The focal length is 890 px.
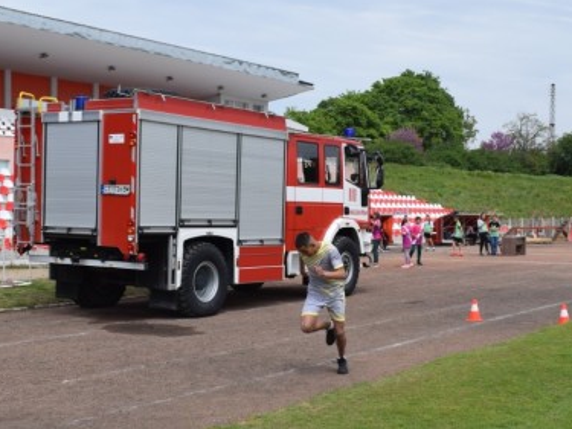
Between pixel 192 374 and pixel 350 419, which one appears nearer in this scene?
pixel 350 419

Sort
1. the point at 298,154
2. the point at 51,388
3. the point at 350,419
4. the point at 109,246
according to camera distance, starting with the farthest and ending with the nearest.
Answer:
the point at 298,154 > the point at 109,246 > the point at 51,388 > the point at 350,419

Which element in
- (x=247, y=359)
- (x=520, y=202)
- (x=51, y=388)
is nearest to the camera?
(x=51, y=388)

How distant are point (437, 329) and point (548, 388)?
5190 mm

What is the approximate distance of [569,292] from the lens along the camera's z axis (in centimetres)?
1956

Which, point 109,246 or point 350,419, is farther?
point 109,246

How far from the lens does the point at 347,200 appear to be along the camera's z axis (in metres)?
18.1

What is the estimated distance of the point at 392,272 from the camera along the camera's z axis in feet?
83.5

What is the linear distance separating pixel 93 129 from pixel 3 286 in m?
5.62

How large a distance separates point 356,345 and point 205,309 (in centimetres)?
357

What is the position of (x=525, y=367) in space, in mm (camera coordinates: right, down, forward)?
(2614, 1664, 9558)

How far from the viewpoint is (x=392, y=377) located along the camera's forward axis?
366 inches

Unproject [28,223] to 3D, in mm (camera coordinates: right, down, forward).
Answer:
(-4355, 158, 15079)

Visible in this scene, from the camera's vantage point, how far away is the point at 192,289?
14488 millimetres

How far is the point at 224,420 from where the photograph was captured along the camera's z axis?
774 cm

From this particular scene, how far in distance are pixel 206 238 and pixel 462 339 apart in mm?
4751

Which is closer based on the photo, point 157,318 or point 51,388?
point 51,388

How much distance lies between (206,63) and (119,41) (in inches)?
224

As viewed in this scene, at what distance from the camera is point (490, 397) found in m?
8.07

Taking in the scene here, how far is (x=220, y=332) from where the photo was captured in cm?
1316

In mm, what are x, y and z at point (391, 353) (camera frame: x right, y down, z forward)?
(1362, 1797, 11381)

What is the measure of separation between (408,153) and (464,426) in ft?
228

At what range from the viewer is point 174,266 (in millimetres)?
14165
